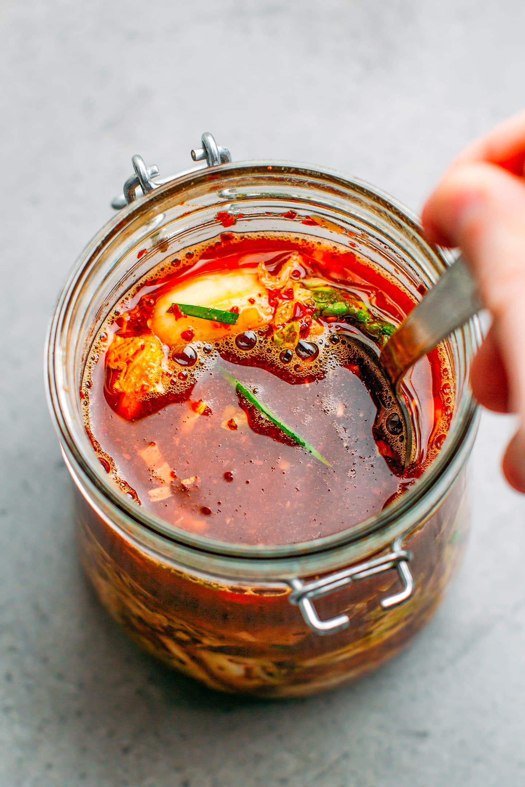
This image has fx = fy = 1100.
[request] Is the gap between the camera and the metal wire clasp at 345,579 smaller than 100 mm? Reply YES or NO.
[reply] NO
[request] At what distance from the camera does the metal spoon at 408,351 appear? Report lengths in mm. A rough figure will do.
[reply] Approx. 266 mm
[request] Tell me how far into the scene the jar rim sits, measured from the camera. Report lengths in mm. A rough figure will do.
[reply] Approx. 238 mm
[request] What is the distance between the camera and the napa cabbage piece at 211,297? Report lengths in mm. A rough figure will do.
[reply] Approx. 290 mm
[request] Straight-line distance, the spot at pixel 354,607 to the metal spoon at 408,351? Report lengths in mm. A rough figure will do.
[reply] Approx. 65 mm
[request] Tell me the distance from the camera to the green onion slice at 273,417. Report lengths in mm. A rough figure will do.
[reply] Approx. 278 mm
